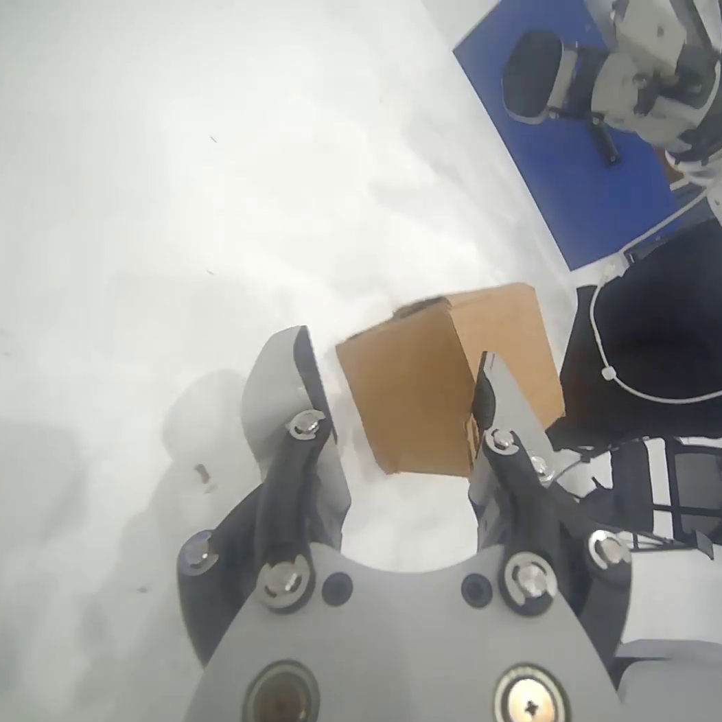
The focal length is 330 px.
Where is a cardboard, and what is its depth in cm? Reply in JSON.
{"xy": [411, 368], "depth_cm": 15.5}
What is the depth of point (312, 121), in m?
0.219
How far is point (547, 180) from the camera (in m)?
0.478
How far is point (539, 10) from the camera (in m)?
0.390
